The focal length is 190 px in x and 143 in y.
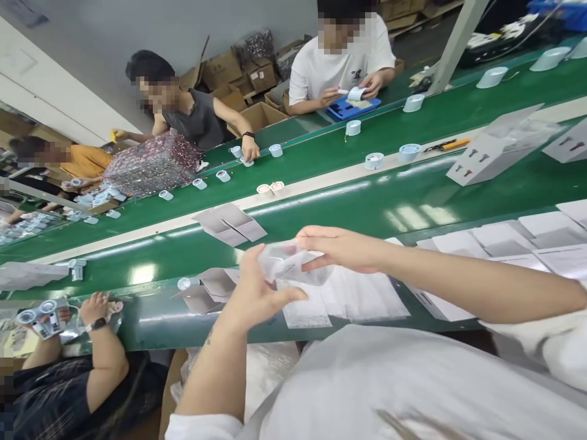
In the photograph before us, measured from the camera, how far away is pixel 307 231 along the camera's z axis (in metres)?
0.293

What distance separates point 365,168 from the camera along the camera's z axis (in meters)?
0.808

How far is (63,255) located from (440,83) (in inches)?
84.71

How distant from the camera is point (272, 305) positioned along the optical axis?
0.247 metres

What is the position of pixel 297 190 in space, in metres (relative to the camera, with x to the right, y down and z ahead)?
(0.007, -0.159, 0.810)

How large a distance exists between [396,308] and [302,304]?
0.717ft

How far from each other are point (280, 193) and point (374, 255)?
0.610 meters

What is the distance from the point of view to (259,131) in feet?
3.437

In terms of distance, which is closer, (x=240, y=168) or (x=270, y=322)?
(x=270, y=322)

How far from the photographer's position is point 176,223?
0.842 m

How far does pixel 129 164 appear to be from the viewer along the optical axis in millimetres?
829

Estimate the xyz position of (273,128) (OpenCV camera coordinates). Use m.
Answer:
(-0.123, -0.682, 1.095)

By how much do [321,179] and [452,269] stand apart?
0.627 metres

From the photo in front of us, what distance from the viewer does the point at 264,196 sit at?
800mm

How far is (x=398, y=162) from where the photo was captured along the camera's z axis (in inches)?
30.70

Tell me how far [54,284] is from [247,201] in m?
1.401

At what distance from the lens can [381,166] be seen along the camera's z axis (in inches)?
30.83

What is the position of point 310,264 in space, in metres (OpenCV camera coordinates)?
(0.022, 0.091, 0.311)

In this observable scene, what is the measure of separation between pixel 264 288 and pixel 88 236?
1.889 m
